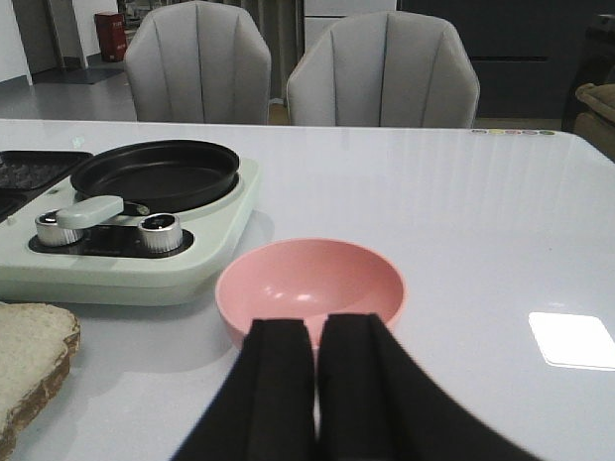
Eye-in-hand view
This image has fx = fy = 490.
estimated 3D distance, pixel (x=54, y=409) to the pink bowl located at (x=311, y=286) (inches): 7.8
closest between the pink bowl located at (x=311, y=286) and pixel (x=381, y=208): pink bowl located at (x=311, y=286)
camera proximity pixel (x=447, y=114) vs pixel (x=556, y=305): pixel (x=556, y=305)
